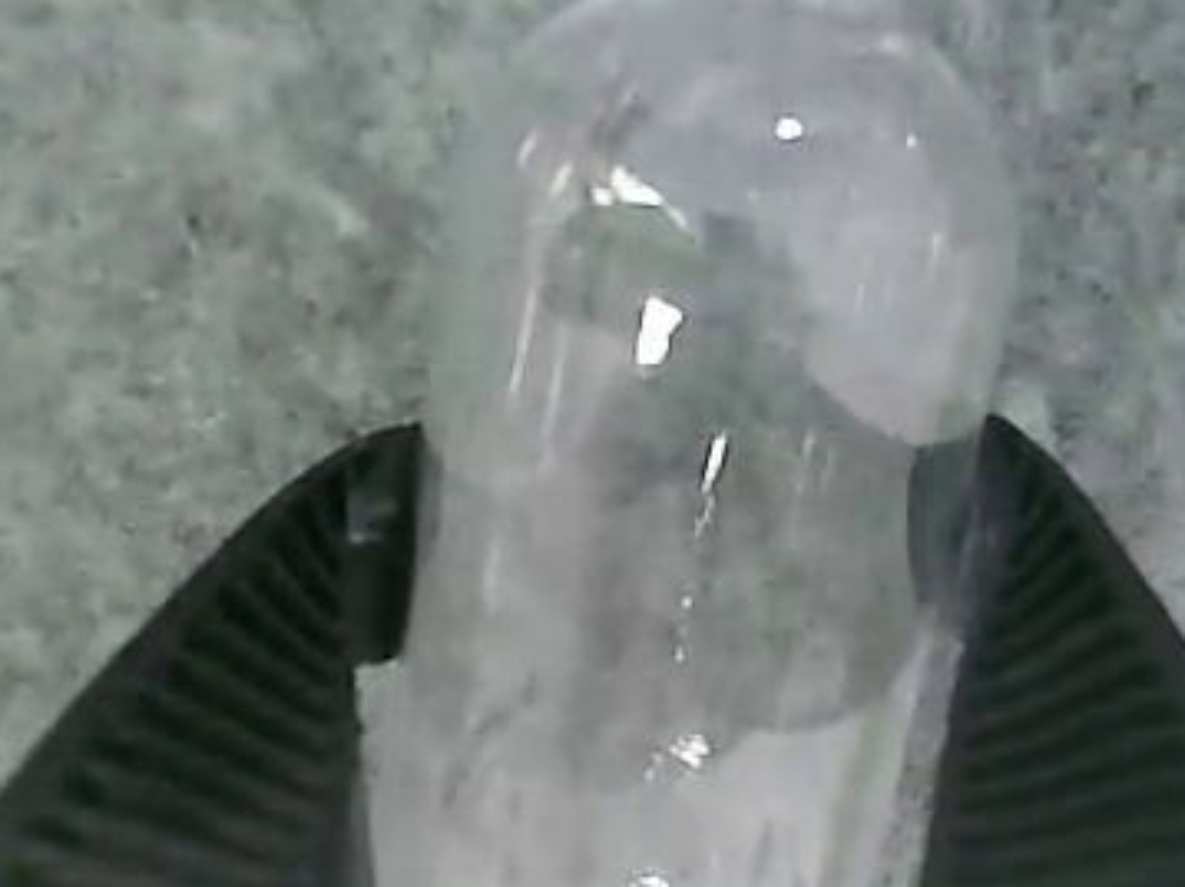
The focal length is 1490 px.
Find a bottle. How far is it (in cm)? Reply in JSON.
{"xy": [729, 296], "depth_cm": 12.4}
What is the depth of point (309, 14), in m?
0.121
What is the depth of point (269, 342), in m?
0.129
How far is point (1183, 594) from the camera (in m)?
0.146
